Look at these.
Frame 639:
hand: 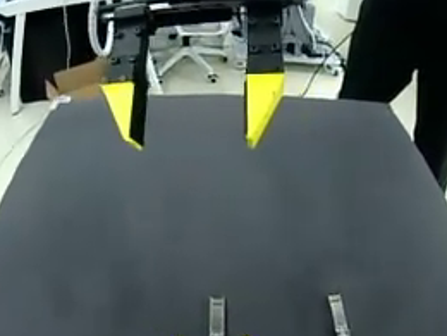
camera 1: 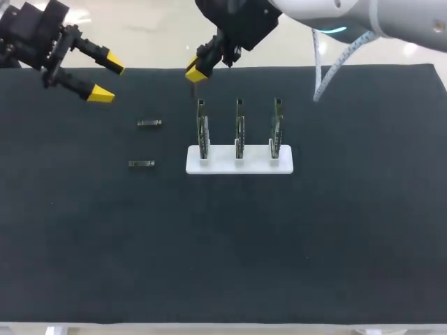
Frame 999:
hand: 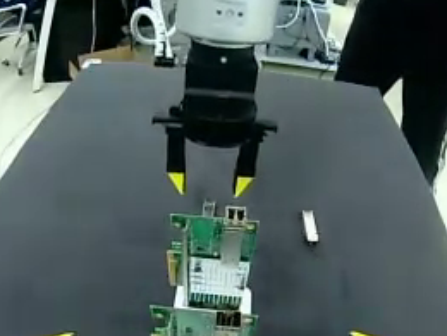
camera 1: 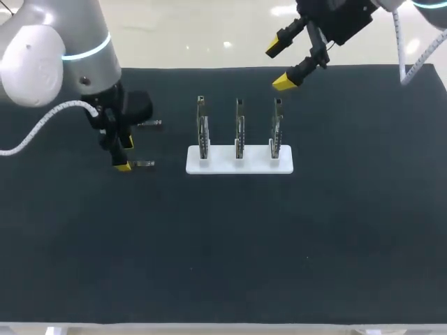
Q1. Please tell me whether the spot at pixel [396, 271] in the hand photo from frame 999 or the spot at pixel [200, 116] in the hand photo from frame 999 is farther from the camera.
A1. spot at pixel [396, 271] in the hand photo from frame 999

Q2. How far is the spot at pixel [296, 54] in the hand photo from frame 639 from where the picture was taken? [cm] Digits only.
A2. 249

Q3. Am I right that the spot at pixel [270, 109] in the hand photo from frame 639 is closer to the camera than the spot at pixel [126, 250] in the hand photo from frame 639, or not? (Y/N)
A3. Y

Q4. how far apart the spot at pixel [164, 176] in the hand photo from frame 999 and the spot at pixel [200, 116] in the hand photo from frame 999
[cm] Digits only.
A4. 20

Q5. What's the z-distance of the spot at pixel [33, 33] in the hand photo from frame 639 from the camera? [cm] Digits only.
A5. 199

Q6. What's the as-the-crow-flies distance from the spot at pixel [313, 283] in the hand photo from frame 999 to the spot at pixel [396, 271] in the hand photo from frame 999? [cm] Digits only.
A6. 11

